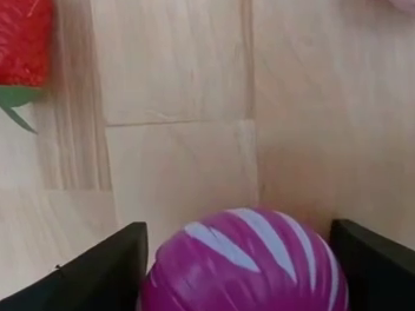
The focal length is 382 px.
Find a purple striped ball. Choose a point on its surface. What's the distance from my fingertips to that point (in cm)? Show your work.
Where the fingertips would meet: at (239, 236), depth ≈ 10.9 cm
Purple striped ball: at (243, 294), depth ≈ 7.6 cm
Forward = object depth - fingertip depth = 7.6 - 10.9 = -3.3 cm
Right of the fingertips ≈ -0.2 cm
Down from the fingertips ≈ 0.6 cm
Straight-line distance = √(forward² + right² + down²) = √((-3.3)² + (-0.2)² + 0.6²) = 3.4 cm
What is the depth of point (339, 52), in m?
0.097
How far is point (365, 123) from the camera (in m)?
0.099
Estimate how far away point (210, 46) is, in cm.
10.5
